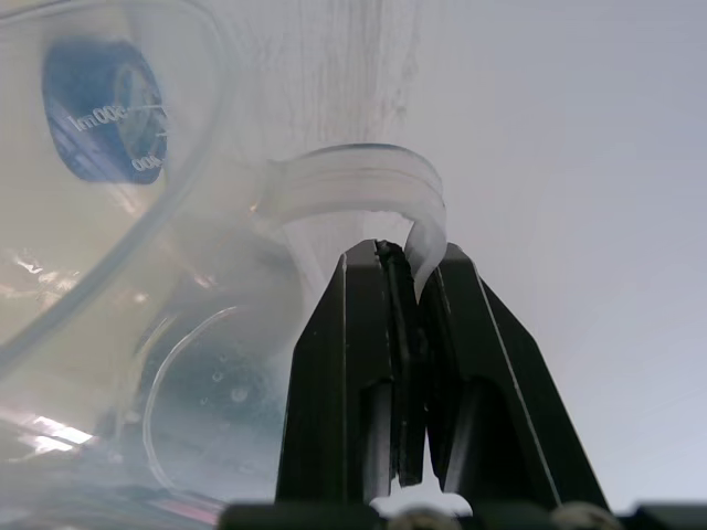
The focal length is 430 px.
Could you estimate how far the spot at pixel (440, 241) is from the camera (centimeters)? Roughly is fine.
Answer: 7 centimetres.
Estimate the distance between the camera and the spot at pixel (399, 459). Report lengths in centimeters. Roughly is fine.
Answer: 7 centimetres.
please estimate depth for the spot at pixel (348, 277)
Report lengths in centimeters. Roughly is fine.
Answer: 7 centimetres.
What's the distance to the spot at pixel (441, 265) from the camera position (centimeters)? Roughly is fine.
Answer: 7 centimetres.
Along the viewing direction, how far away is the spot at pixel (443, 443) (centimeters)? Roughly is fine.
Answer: 7 centimetres.
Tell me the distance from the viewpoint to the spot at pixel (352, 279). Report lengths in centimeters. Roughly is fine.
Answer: 7 centimetres.
